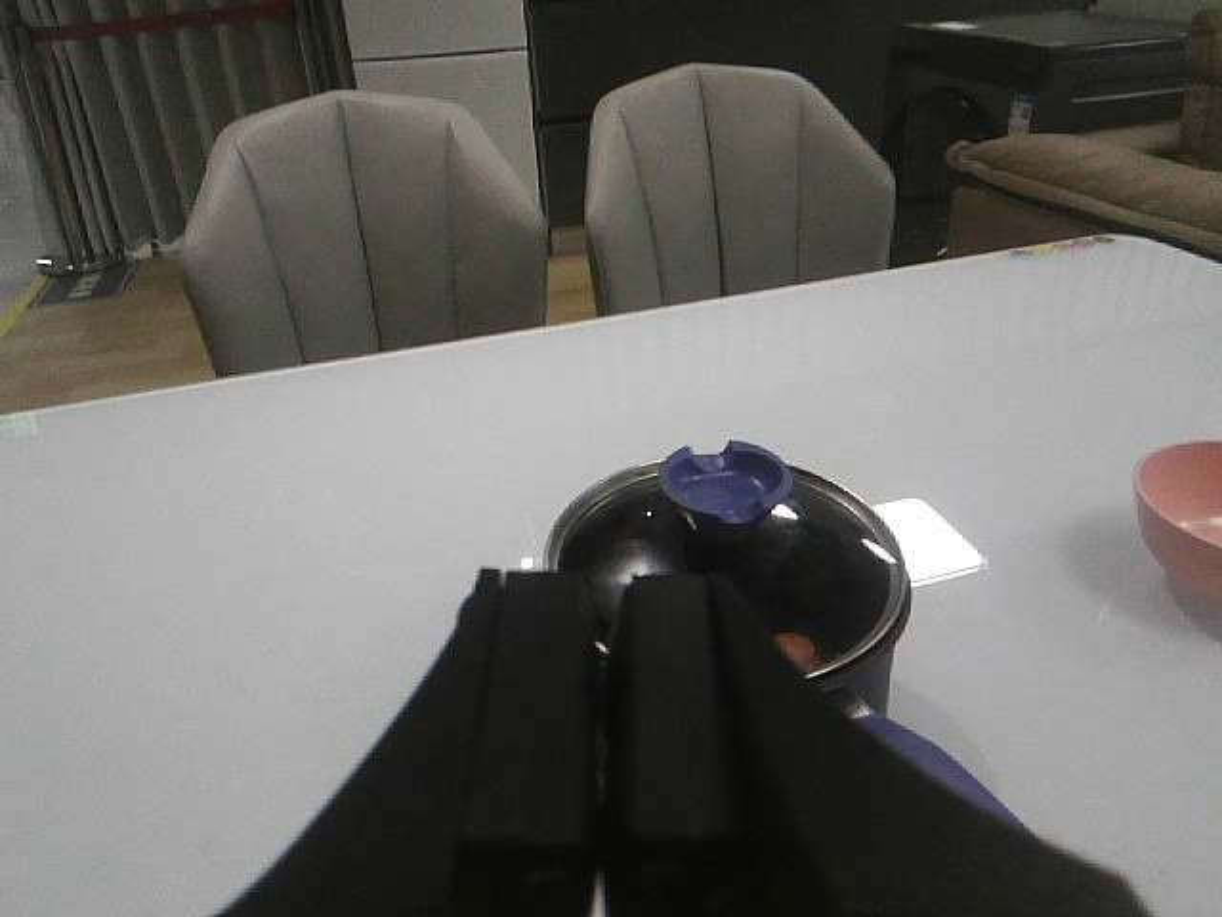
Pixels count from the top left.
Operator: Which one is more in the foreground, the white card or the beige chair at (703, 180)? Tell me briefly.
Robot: Pretty sure it's the white card.
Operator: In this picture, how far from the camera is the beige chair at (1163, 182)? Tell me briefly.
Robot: About 1.561 m.
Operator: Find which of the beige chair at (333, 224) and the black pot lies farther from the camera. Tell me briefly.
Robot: Farther: the beige chair
